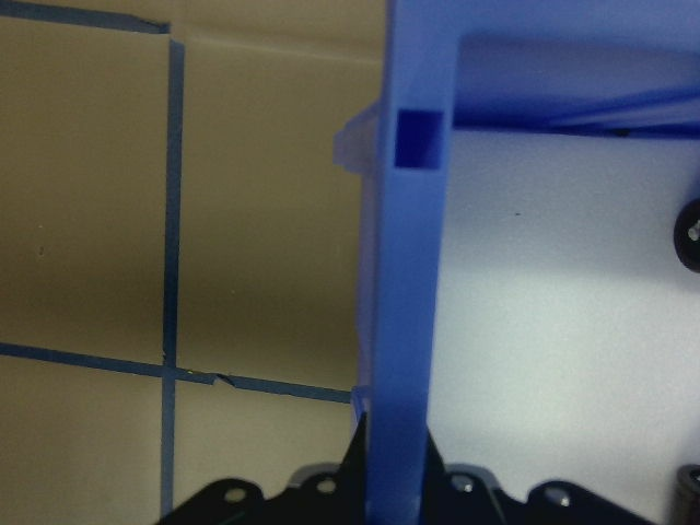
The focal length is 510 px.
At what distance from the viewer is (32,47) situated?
33.2 cm

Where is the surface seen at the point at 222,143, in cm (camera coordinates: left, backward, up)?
(8.9, -34.0, 7.9)

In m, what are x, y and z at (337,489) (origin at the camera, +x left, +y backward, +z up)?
(0.004, -0.111, -0.050)

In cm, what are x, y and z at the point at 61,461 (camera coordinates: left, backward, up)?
(23.7, -40.8, -16.2)

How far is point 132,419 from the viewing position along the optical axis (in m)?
0.40

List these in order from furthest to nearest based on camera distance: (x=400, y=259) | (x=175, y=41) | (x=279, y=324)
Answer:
1. (x=279, y=324)
2. (x=175, y=41)
3. (x=400, y=259)

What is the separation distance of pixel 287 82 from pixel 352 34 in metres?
0.05

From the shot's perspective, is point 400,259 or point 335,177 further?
point 335,177

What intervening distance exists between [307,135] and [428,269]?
25.4 centimetres

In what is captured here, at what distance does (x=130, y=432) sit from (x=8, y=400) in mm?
100

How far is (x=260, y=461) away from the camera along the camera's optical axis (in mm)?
398

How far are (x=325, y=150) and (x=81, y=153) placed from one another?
6.63 inches

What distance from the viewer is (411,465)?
11.1 cm

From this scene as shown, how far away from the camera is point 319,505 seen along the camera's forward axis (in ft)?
0.35

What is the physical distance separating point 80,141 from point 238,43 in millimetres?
129

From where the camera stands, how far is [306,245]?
0.35 metres

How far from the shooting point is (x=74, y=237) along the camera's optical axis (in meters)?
0.36

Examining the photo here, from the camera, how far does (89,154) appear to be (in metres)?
0.35

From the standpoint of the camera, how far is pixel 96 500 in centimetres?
41.6

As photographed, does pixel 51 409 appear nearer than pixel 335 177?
No

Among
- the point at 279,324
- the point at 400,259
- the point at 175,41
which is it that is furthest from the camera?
the point at 279,324

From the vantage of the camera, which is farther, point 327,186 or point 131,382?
point 131,382

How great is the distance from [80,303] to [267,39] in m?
0.23
